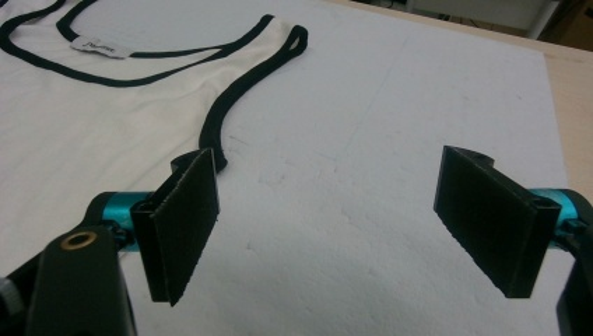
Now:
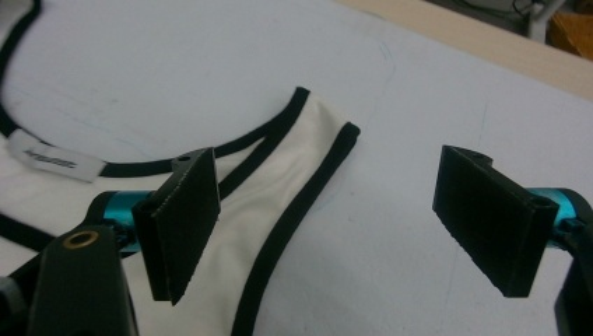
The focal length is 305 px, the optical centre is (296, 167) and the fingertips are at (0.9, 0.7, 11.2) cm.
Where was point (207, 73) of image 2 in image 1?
[204, 15]
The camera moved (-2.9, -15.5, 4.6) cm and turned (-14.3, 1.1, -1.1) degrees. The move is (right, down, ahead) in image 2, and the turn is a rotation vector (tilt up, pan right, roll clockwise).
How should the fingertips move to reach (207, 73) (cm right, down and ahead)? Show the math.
Same point in image 1: (204, 15)
Lens distortion: small
Corrected for the turn = (204, 15) rotated by (14.3, -1.1, 1.1) degrees = (184, -100)
Parallax in y = -100 − 73 = -173 px
Pixels from centre = -100 − 167 = -267 px
Depth = (focal length × move down − pixels from centre × move ahead) / parallax = (305 × (-15.5) − (-267) × 4.6) / (-173) = (-4727.5 − (-1228.2)) / (-173) = -3499.3 / (-173) = 20.2 cm
Right of the camera = (x − centre x) × depth / focal length = (207 − 296) × 20.2 / 305 = -5.9 cm
Down from the camera = (y − centre y) × depth / focal length = (73 − 167) × 20.2 / 305 = -6.2 cm
Offset = (right, down, depth) − fingertips = (-5.9, -6.2, 20.2) − (0.9, 0.7, 11.2) = (-6.8, -6.9, 9.0) cm
Would closing now pinch that exact spot? no
